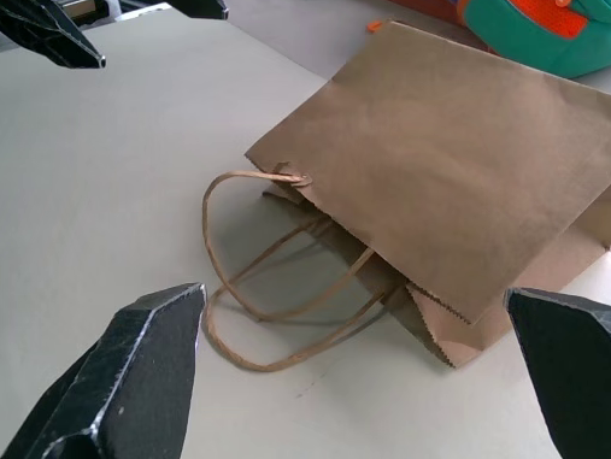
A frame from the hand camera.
the point at (69, 443) observed depth ... 5.6 centimeters
Distance (the point at (150, 236), the point at (248, 374)) ... 13.6 centimeters
distant one of the point at (150, 236), the point at (248, 374) ... the point at (150, 236)
depth separation the point at (336, 322) to the point at (401, 70) ... 5.1 centimeters
depth gap the point at (109, 286) vs the point at (217, 376) ... 5.5 centimeters
